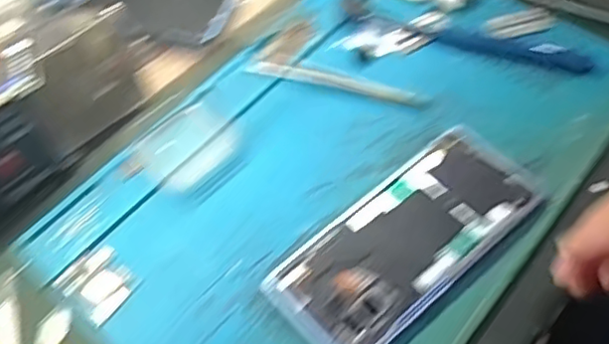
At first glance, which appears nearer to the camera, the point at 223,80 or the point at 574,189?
the point at 574,189

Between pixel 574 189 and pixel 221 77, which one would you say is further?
pixel 221 77

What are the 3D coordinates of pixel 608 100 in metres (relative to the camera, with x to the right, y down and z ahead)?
(0.199, -0.047, 0.407)

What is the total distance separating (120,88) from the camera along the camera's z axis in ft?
1.387

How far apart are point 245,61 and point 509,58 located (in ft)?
0.623

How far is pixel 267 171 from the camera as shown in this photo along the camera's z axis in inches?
16.14

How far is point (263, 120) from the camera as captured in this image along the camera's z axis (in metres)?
0.424

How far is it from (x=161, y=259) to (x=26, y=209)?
0.328ft

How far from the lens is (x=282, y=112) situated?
43.0 centimetres

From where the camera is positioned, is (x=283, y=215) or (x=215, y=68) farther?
(x=215, y=68)

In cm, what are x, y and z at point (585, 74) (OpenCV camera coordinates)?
(19.3, -6.7, 42.6)

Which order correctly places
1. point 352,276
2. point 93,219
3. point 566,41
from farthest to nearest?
point 566,41 > point 93,219 > point 352,276

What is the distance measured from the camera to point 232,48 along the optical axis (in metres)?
0.464

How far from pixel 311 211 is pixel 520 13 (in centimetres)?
22.3

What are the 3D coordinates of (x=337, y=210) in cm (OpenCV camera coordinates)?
(2.0, 2.4, 38.6)

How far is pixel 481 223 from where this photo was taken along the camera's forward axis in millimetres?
367

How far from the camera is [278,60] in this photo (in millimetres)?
453

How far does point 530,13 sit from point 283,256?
0.852ft

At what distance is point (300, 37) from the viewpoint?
467 mm

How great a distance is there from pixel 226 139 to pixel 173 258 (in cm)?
8.8

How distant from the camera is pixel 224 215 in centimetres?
39.0

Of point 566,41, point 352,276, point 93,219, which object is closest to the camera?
point 352,276

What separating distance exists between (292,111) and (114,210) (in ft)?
0.445
